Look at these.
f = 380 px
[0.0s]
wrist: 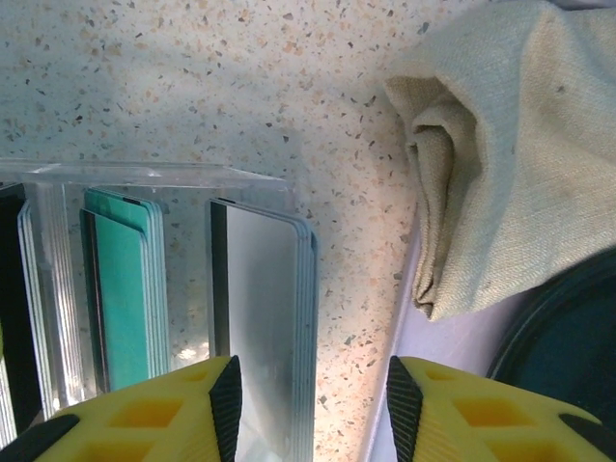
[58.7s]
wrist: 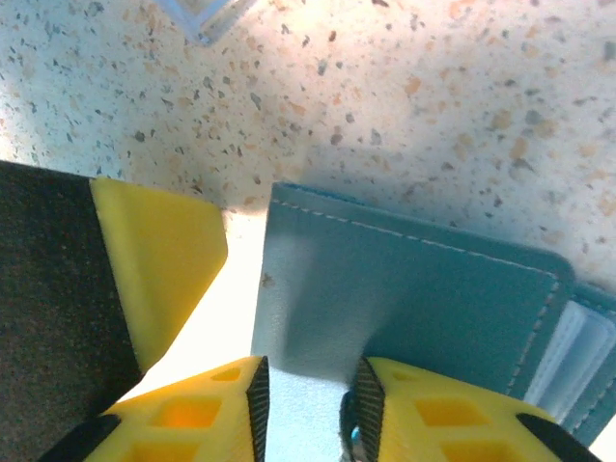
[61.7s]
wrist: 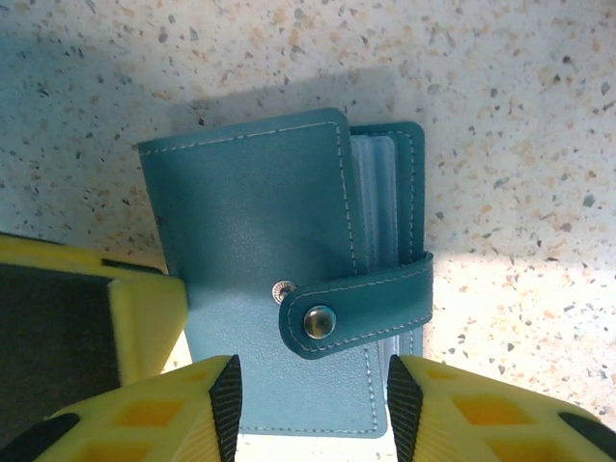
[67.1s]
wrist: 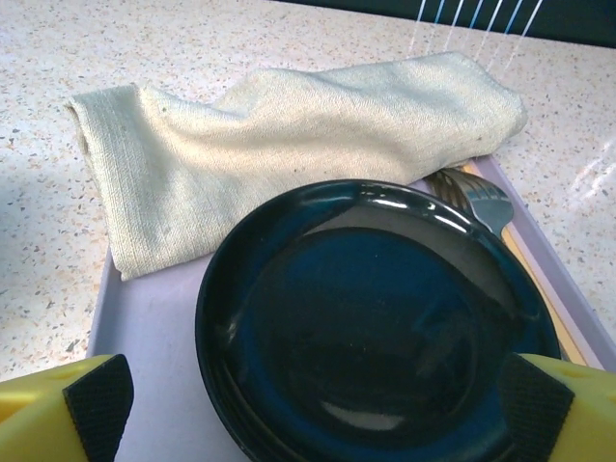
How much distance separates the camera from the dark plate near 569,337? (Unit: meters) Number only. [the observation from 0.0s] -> 0.169
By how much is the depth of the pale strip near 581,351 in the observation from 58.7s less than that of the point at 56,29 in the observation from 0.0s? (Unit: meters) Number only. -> 0.050
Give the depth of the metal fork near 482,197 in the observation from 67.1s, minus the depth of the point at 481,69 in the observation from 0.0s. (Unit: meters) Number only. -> 0.107
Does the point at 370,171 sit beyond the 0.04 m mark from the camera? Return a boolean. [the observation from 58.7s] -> true
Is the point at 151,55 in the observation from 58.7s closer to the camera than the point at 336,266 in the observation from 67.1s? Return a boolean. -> true
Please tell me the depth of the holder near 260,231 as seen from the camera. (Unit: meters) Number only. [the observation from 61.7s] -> 0.110
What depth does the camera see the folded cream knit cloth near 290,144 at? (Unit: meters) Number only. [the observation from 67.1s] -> 0.209
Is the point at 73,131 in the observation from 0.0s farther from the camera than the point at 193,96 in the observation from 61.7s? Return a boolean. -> true
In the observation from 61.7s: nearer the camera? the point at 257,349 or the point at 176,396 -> point at 176,396
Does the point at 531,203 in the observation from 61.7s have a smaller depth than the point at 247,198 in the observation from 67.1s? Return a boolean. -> true
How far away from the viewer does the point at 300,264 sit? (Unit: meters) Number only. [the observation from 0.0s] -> 0.081
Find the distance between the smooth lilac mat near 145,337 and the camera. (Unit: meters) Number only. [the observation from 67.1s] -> 0.163
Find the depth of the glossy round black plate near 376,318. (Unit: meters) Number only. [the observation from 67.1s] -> 0.165
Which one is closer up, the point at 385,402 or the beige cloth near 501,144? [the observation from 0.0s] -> beige cloth near 501,144
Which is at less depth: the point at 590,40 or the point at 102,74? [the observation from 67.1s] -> point at 102,74
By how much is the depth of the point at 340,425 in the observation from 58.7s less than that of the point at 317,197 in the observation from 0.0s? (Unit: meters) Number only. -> 0.059
